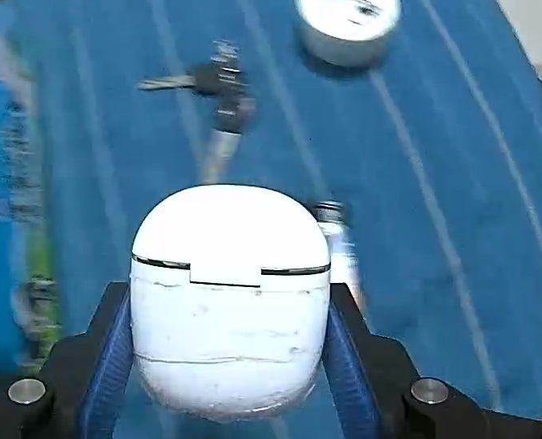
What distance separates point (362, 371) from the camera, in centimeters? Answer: 8.6
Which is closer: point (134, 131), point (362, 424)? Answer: point (362, 424)
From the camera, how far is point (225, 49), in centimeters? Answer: 34.7
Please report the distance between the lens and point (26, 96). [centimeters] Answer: 31.3
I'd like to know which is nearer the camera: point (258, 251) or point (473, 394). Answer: point (258, 251)
